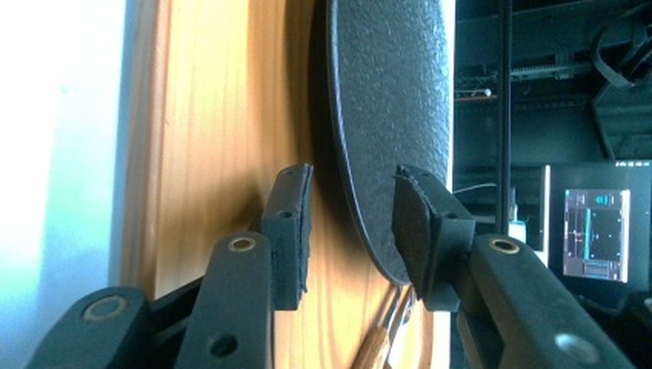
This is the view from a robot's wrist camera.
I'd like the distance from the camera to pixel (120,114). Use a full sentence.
From where the picture was taken, pixel (120,114) is about 2.8 inches away.

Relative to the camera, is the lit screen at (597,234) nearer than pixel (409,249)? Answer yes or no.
No.

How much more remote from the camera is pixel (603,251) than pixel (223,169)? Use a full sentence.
The distance from the camera to pixel (603,251) minus the distance to pixel (223,169) comes out to 51.0 inches.

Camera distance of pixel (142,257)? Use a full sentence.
Pixel (142,257) has a depth from the camera of 2.9 inches.

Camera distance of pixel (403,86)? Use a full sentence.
By my estimate, pixel (403,86) is 8.1 inches from the camera.

